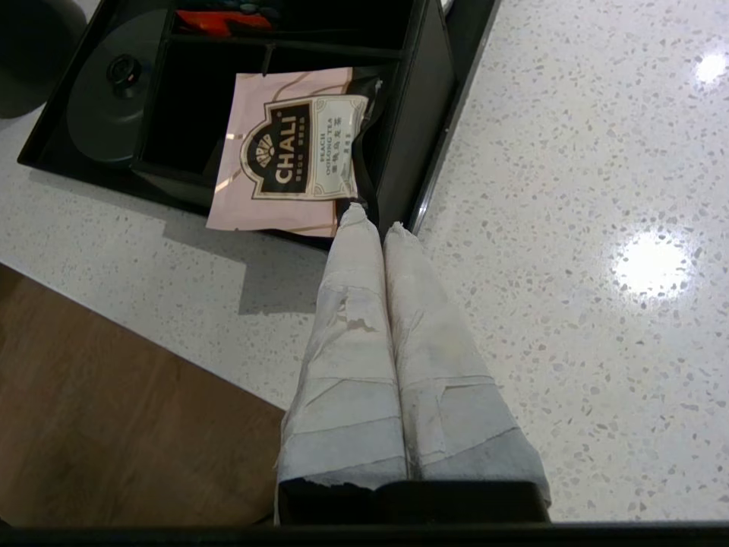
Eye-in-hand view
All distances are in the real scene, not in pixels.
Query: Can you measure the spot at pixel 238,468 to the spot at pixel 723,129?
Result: 124.7 centimeters
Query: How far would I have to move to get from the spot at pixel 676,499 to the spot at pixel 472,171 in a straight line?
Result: 18.8 centimeters
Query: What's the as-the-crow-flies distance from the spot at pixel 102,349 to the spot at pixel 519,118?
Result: 154.0 centimeters
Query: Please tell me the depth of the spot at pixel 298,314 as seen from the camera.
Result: 29.6 centimeters
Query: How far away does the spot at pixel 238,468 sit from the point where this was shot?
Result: 123.3 centimeters
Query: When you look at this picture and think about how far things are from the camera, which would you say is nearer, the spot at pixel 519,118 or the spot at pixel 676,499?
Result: the spot at pixel 676,499
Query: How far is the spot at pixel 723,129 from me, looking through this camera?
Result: 25.3 centimeters
